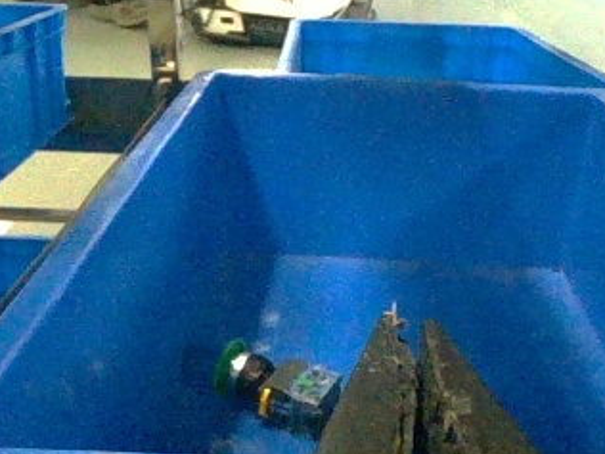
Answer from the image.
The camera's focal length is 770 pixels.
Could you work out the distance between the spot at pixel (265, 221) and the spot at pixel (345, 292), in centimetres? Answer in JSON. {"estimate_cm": 10.2}
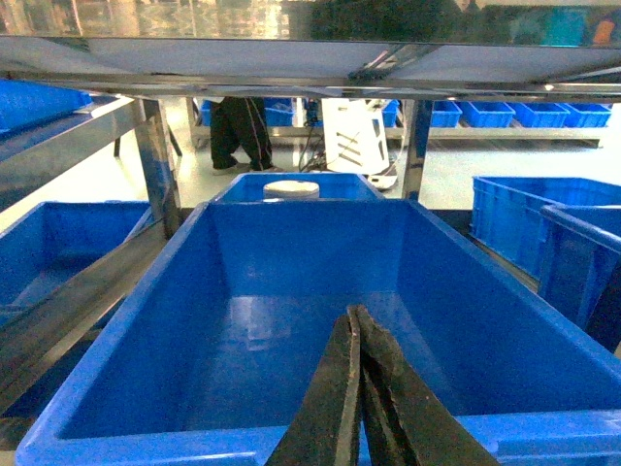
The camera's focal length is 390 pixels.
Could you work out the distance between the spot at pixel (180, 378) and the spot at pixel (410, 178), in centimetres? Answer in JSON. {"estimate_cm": 77.0}
